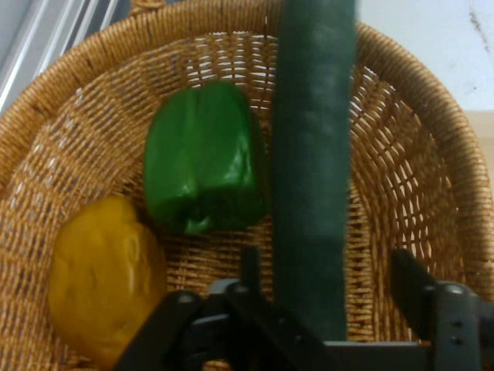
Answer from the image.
(1) Is the green pepper near <205, 159> more than 1 inch wide, edge to edge?
1) No 2) Yes
Solution: 2)
(2) how far between the basket near <401, 154> and the yellow pepper near <103, 273>
1) 11.6 inches 2) 6.6 inches
Solution: 2)
